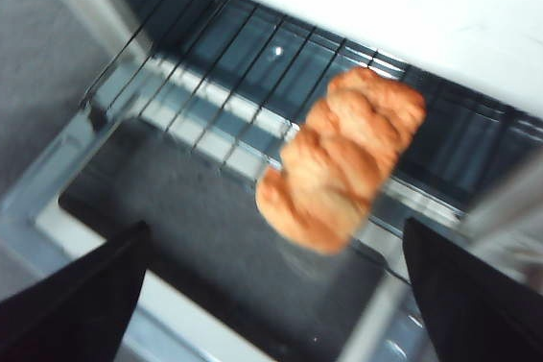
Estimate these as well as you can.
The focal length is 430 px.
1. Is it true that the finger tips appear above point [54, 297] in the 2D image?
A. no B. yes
B.
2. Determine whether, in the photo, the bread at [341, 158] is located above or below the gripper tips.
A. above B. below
A.
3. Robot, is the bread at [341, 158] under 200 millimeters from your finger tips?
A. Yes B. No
A.
